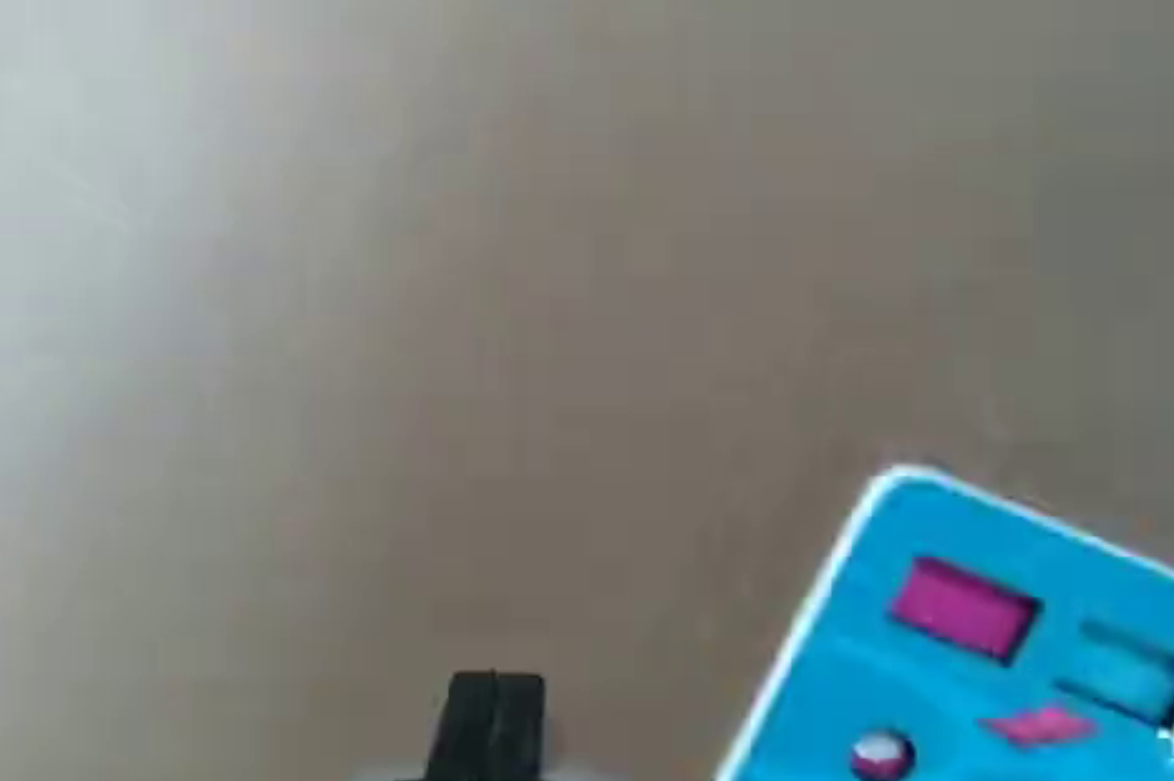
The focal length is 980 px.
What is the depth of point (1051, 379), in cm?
17.1
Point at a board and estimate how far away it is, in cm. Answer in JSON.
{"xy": [1084, 754], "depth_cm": 18.1}
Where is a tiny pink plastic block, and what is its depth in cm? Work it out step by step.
Location: (978, 615)
Edges: (906, 586), (1024, 635)
Size in pixels = √((1024 - 906)² + (635 - 586)²) = 128 px
Physical size ≈ 2.4 cm
Distance from the camera = focal length · physical size / size in pixels = 980 · 2.4 / 128 = 18.4 cm
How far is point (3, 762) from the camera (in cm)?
20.2
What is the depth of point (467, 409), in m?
0.18
